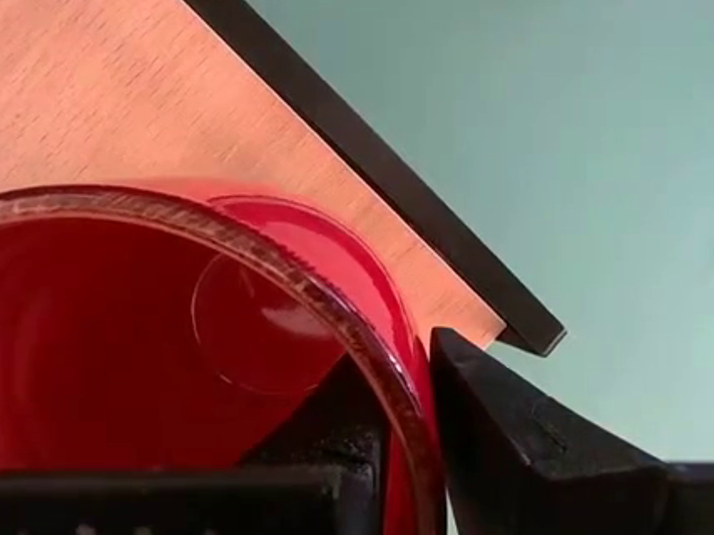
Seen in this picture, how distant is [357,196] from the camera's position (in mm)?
180

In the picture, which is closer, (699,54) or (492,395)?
(492,395)

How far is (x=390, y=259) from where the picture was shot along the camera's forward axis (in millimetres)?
183

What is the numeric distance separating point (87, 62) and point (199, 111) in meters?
0.036

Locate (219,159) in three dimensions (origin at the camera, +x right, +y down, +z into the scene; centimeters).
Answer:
(-4.4, -3.4, 17.4)

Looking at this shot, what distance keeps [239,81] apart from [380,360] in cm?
12.9

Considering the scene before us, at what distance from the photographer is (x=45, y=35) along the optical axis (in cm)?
16.6

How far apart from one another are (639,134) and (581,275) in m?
0.100

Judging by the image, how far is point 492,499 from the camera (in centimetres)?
6.9

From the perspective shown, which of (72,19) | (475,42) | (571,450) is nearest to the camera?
(571,450)

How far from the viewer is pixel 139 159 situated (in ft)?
0.562

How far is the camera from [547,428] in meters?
0.065

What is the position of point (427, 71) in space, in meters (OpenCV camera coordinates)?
(0.043, -0.121, 0.333)

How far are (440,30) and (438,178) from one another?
90mm

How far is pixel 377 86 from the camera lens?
330mm

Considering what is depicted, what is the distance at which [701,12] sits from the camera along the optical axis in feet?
1.157

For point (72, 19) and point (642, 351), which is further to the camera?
point (642, 351)

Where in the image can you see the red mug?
[89, 383]
